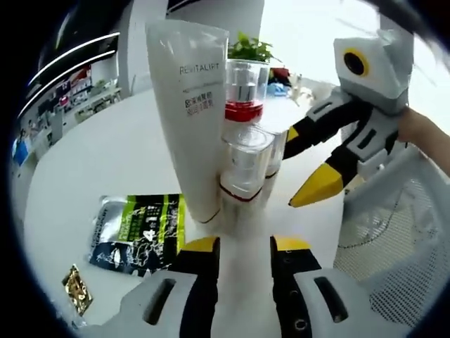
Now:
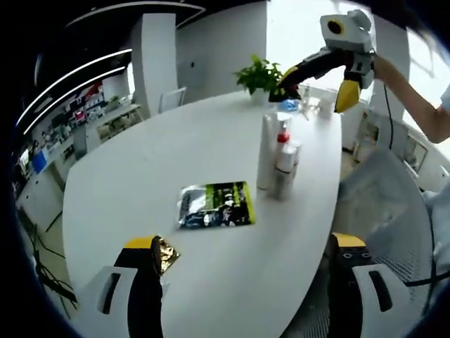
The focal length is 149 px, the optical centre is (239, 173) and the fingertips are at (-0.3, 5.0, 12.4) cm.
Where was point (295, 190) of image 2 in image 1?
[269, 218]
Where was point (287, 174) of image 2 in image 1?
[245, 201]
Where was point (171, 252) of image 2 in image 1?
[85, 292]
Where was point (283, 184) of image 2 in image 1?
[241, 216]
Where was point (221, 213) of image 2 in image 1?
[136, 252]
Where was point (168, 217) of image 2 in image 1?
[83, 242]
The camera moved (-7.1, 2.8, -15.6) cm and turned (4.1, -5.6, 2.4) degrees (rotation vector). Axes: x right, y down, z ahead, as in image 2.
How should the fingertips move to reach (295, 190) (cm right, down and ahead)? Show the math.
Match in image 1: (269, 218)
Lens distortion: small
Without the rotation = (269, 218) rotated by (-4.1, 5.6, -2.4) degrees = (288, 230)
Shift in y = 230 - 190 = 40 px
Pixels from centre = 230 - 173 = 57 px
Depth = (focal length * move down - pixels from centre * move ahead) / shift = (149 * 2.8 - 57 * (-15.6)) / 40 = (417.2 - (-889.2)) / 40 = 1306.4 / 40 = 32.7 cm
Right of the camera ~ 13.1 cm
Down from the camera ~ 4.0 cm
From the fingertips = (right, down, depth) - fingertips = (13.1, 4.0, 32.7) - (-0.3, 5.0, 12.4) = (13.4, -1.0, 20.3) cm
Between the fingers? no
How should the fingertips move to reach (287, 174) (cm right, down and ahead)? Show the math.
Match in image 1: (245, 201)
Lens distortion: small
Without the rotation = (245, 201) rotated by (-4.1, 5.6, -2.4) degrees = (261, 212)
Shift in y = 212 - 174 = 38 px
Pixels from centre = 212 - 173 = 39 px
Depth = (focal length * move down - pixels from centre * move ahead) / shift = (149 * 2.8 - 39 * (-15.6)) / 38 = (417.2 - (-608.4)) / 38 = 1025.6 / 38 = 27.0 cm
Right of the camera ~ 9.0 cm
Down from the camera ~ 0.2 cm
From the fingertips = (right, down, depth) - fingertips = (9.0, 0.2, 27.0) - (-0.3, 5.0, 12.4) = (9.3, -4.8, 14.6) cm
Between the fingers? no
